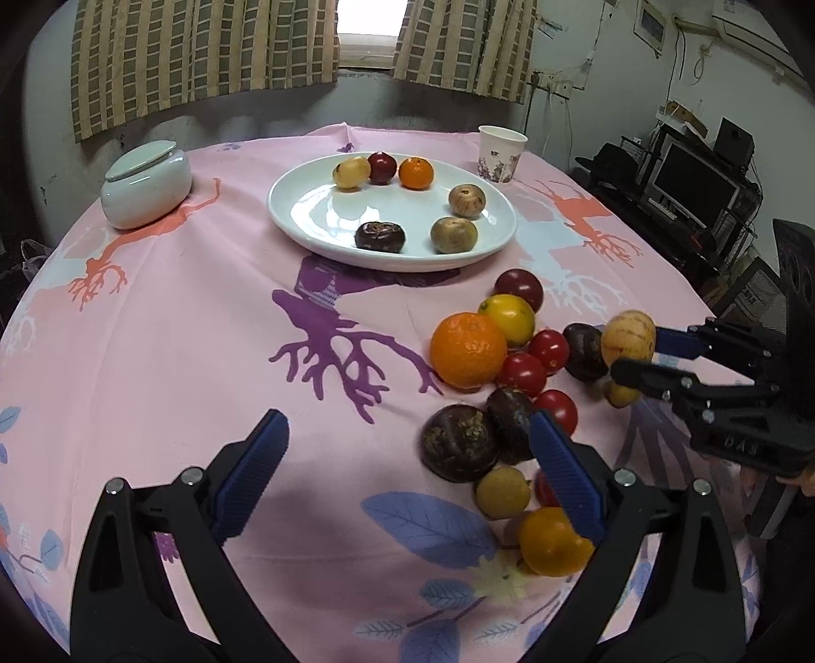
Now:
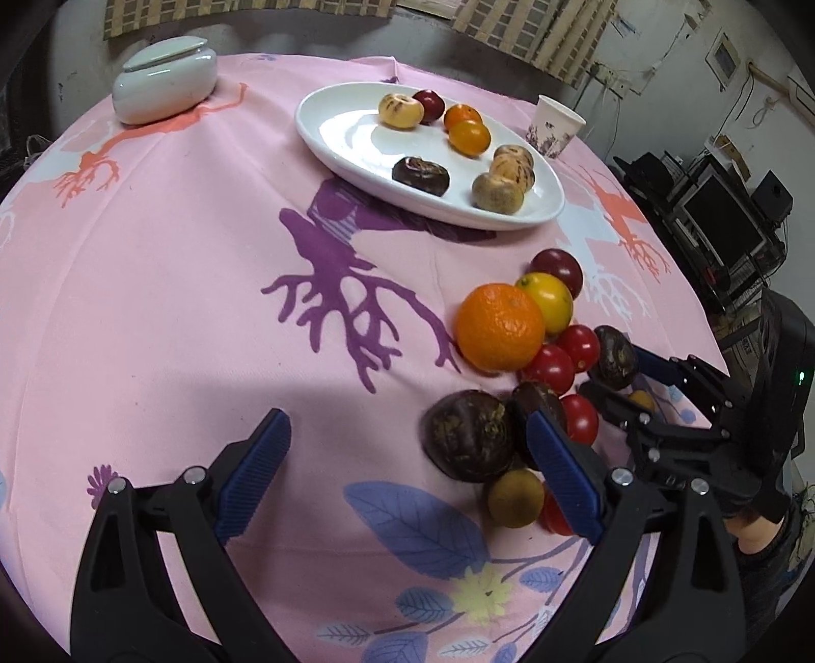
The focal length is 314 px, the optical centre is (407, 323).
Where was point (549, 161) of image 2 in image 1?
[502, 187]
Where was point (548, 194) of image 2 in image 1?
[501, 220]
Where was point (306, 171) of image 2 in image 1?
[288, 252]
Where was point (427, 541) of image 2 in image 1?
[438, 537]
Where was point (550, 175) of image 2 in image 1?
[502, 202]
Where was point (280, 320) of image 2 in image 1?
[289, 380]
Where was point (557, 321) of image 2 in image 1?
[518, 332]
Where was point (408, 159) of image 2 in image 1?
[366, 225]
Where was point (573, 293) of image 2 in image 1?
[535, 304]
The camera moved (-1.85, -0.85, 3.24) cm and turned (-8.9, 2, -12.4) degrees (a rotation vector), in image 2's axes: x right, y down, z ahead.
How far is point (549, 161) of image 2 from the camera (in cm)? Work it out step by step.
In image 1: (502, 187)
Lens distortion: too large to triangulate
Depth ≈ 36.1 cm
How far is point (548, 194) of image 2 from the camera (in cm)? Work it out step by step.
In image 1: (501, 220)
Lens distortion: too large to triangulate
Depth ≈ 25.9 cm
